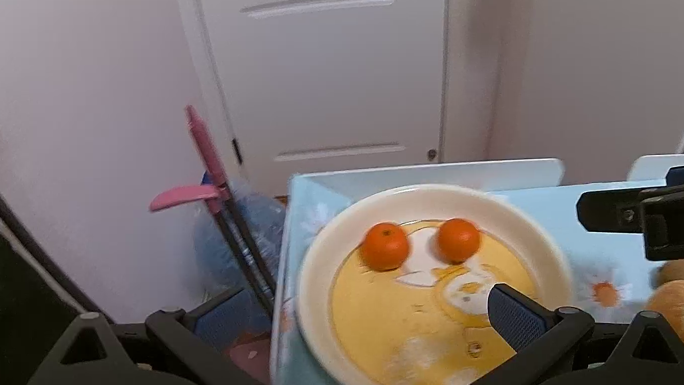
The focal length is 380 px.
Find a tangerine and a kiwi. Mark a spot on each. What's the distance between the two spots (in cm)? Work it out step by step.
Tangerine: at (386, 246), depth ≈ 28.4 cm
Kiwi: at (681, 301), depth ≈ 18.7 cm
Difference across the image ≈ 20.8 cm
Depth difference = 28.4 − 18.7 = 9.7 cm
Total distance = √(difference across the image² + depth difference²) = √(20.8² + 9.7²) = 23.0 cm
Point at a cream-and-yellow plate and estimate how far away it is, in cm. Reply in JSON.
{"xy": [408, 328], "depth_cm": 25.9}
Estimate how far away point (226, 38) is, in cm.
104.0
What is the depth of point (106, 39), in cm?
60.9
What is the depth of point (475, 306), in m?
0.269
